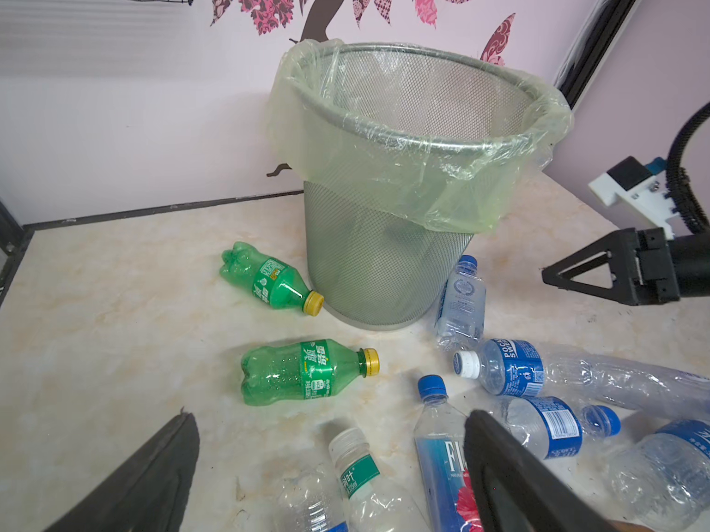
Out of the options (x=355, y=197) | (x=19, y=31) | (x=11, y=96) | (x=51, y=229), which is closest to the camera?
(x=355, y=197)

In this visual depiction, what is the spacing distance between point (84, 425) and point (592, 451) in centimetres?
57.9

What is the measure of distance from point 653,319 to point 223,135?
78.4 cm

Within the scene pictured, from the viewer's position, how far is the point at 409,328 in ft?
1.540

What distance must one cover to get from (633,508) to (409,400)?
0.771 ft

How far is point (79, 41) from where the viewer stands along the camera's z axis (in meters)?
0.384

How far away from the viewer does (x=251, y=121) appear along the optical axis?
21.77 inches

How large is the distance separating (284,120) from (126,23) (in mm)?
327

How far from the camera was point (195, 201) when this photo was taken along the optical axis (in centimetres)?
60.7

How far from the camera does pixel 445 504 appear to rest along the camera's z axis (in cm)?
29.9

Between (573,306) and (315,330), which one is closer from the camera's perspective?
(315,330)

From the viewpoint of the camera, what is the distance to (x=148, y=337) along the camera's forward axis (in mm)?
394

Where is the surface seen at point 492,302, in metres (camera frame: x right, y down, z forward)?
(0.217, 0.053, 0.524)

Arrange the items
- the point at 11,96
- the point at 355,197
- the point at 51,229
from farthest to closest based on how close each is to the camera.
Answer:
the point at 51,229 → the point at 11,96 → the point at 355,197

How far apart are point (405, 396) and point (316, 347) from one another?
5.24 inches

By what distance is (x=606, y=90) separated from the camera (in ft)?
2.427

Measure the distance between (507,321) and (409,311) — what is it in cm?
17.4

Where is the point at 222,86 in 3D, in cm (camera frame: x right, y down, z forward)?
(-22.6, -28.6, 49.8)

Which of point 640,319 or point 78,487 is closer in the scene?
point 78,487

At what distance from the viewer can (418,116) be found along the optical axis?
0.449 m

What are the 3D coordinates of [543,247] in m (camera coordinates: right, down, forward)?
(0.359, -0.036, 0.631)

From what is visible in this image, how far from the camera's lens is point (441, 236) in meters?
0.330
